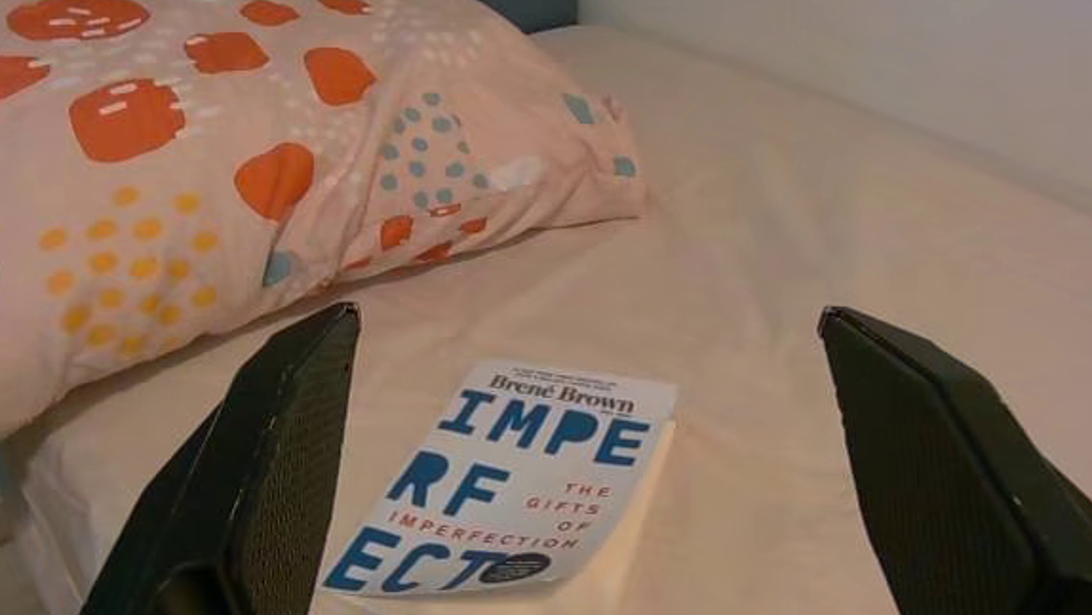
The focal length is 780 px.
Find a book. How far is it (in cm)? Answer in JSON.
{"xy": [507, 476], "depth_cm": 43.3}
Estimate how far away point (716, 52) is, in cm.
97.3
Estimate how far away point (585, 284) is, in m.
0.623
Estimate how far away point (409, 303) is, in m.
0.589
